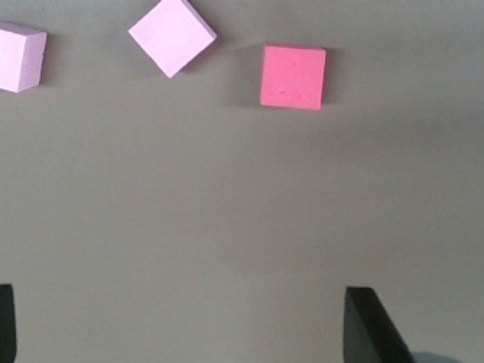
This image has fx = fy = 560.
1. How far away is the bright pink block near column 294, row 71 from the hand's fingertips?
41.4 centimetres
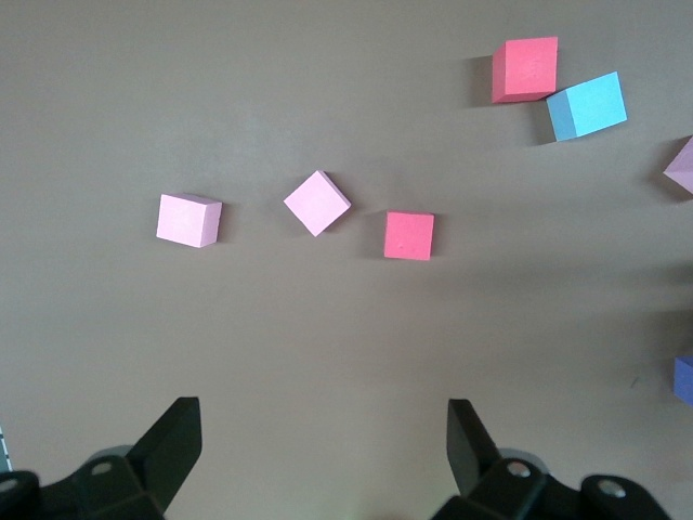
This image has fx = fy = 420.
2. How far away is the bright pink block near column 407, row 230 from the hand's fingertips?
40.8 centimetres
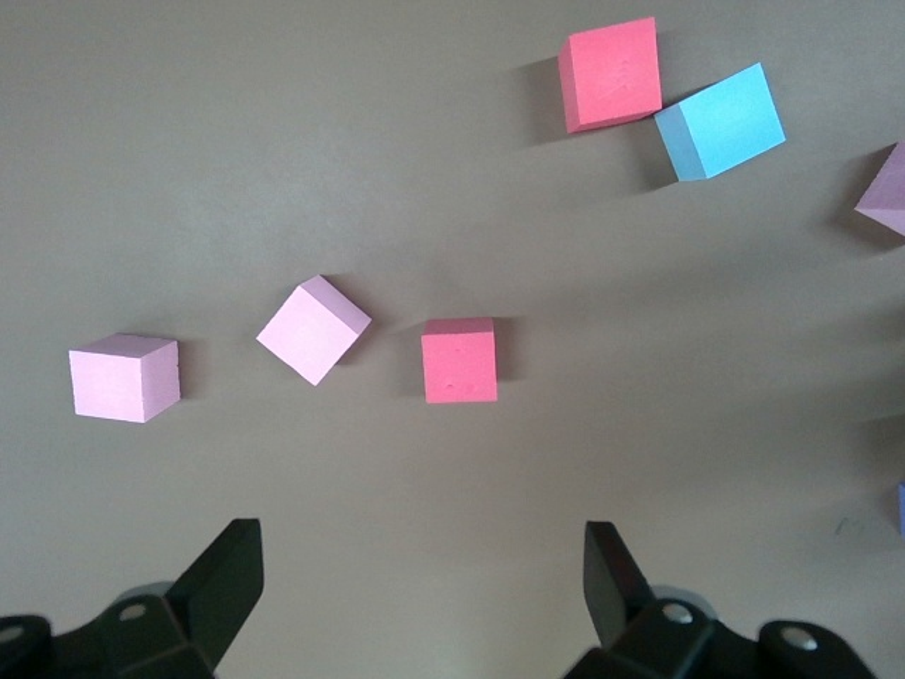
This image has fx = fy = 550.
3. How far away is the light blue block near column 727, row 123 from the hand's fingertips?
38.1 centimetres
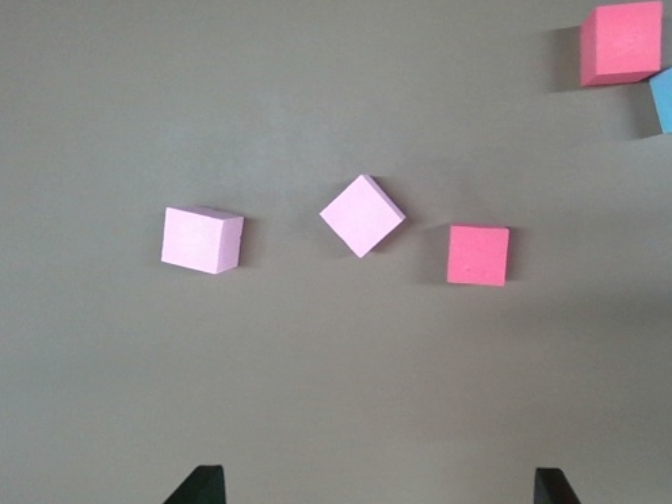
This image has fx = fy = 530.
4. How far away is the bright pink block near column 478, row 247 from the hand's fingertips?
40.7 centimetres
